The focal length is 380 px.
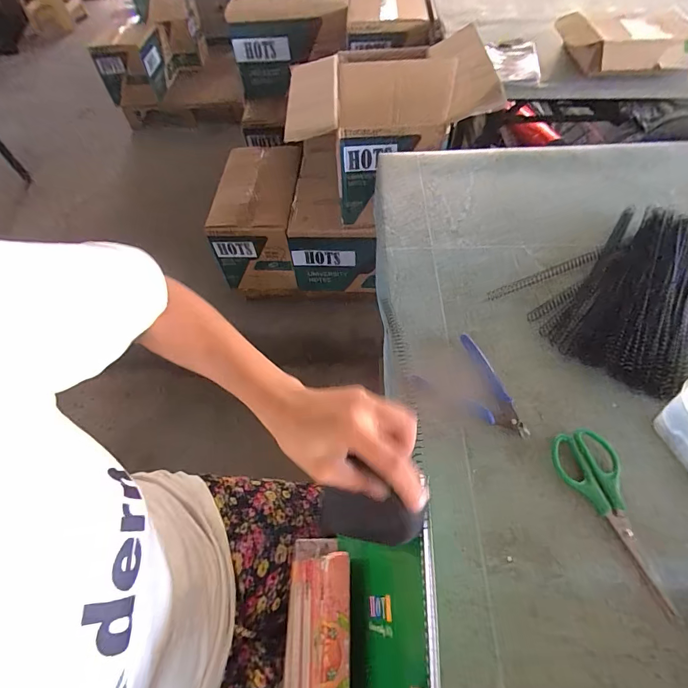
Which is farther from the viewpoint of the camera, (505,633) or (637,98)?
(637,98)

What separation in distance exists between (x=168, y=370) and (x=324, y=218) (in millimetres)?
837

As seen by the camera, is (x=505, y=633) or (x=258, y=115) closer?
(x=505, y=633)

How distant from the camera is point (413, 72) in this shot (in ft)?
2.83

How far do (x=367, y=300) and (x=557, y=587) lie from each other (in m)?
1.32

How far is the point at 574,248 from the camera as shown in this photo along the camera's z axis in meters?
0.52

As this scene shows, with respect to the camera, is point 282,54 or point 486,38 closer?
point 486,38

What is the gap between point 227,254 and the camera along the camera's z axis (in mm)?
1371

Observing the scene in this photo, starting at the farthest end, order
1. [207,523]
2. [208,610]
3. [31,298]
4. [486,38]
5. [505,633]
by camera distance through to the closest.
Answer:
[486,38] → [207,523] → [208,610] → [505,633] → [31,298]

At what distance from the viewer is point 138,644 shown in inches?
10.22

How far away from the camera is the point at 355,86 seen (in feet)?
2.98

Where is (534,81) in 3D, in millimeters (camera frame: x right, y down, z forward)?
(512, -705, 1023)

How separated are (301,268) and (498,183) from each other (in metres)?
0.85

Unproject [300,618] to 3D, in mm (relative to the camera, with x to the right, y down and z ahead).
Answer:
(-48, 304, 422)

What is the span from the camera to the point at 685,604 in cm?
30.7

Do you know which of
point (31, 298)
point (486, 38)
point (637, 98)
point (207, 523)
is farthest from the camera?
point (486, 38)

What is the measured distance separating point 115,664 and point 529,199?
0.68 metres

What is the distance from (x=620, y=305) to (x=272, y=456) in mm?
511

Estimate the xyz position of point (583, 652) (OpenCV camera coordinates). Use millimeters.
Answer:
(183, 236, 292)

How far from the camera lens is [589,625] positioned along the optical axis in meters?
0.30

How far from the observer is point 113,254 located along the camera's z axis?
1.035 ft

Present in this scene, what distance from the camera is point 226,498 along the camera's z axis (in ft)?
1.63

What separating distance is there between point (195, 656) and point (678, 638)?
0.41 meters
